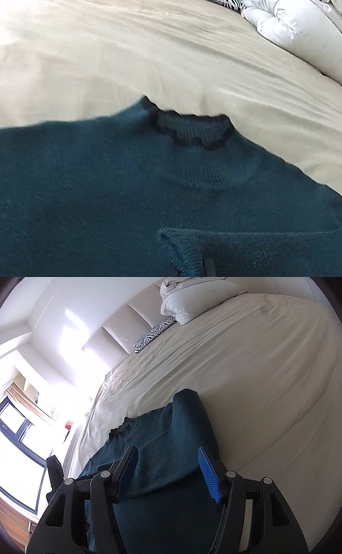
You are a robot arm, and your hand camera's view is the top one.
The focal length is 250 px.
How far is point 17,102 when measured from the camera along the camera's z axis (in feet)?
0.704

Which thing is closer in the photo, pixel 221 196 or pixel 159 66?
pixel 221 196

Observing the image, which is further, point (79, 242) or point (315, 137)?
point (315, 137)

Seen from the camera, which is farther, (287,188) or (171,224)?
(287,188)

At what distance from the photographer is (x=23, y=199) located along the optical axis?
136mm

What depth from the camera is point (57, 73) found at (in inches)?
10.55

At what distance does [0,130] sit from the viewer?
0.165 m

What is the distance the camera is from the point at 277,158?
282 mm

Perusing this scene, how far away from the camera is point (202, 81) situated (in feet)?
1.244

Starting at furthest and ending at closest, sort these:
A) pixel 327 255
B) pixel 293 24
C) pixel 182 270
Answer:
1. pixel 293 24
2. pixel 327 255
3. pixel 182 270

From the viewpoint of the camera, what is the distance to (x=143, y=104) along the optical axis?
252mm

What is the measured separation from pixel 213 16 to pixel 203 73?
617 millimetres

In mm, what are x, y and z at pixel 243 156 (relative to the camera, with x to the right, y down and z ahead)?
(78, 18, 260)

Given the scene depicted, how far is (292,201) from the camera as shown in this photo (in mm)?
237

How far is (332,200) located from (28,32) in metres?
0.509

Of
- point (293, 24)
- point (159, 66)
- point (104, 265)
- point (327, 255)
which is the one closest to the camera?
point (104, 265)

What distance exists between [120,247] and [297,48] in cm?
104.6

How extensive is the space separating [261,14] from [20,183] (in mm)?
1214

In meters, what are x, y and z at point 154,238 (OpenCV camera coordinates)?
(-0.011, 0.066, 0.153)

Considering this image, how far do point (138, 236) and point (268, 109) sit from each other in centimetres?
33.4

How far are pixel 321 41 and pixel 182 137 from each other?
0.978 meters

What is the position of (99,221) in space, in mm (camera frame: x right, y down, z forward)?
(-46, 51, 147)

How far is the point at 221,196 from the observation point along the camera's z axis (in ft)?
0.675
